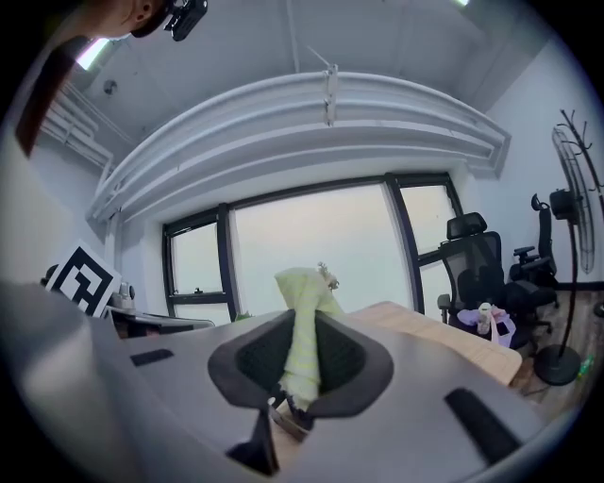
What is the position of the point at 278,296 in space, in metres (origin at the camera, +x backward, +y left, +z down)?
(-1.246, 0.242, 0.502)

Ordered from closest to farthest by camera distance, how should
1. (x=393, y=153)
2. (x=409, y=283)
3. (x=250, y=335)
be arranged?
(x=250, y=335)
(x=393, y=153)
(x=409, y=283)

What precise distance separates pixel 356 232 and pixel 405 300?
0.820m

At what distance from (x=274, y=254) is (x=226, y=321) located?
82.0cm

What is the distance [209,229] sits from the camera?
1.340 meters

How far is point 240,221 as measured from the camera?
1.365 metres

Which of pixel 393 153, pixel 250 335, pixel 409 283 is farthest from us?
pixel 409 283

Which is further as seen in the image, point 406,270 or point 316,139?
point 406,270

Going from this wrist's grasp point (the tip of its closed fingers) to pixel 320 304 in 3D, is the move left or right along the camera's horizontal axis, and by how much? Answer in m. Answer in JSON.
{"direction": "right", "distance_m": 0.019}

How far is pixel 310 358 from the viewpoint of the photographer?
9.0cm

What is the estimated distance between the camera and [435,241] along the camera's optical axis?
1169mm

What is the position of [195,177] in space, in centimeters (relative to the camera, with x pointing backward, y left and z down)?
(-106.3, 101.3, -59.4)

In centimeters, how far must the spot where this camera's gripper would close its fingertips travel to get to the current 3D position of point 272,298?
127.1

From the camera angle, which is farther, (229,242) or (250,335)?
(229,242)

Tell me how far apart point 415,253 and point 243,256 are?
1636 mm

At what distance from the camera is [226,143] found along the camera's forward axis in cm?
83.6

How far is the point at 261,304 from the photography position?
1.249 m

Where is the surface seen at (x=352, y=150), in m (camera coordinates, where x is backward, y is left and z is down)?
(-1.012, -0.383, -0.744)

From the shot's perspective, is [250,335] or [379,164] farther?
[379,164]

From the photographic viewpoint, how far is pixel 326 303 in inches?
4.36

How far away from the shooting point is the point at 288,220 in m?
1.331

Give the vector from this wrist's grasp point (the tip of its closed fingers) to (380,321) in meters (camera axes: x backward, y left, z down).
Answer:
(-0.483, -0.371, 0.330)

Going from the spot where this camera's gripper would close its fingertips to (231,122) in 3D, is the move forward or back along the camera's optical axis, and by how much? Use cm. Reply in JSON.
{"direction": "forward", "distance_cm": 60.8}

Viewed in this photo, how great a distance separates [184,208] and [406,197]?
2255 millimetres

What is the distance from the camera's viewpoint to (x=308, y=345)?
0.095 meters

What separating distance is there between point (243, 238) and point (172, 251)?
1.008 metres

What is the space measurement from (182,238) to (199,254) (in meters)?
0.351
